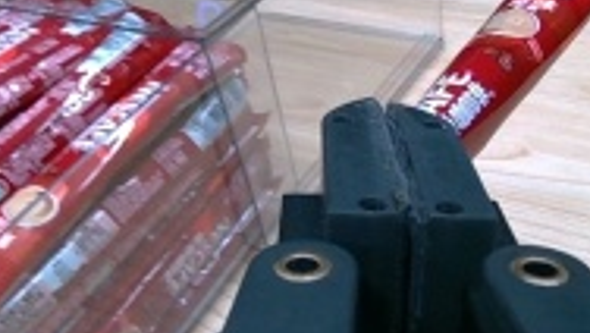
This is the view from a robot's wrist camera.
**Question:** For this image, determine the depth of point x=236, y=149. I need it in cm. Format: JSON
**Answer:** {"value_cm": 26.3}

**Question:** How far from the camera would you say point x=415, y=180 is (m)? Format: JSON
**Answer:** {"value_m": 0.088}

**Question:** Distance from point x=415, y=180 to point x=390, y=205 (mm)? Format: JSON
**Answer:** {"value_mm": 9}

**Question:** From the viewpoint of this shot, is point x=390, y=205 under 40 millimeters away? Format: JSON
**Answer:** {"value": false}

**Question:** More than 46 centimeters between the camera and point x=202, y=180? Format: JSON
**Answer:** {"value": false}

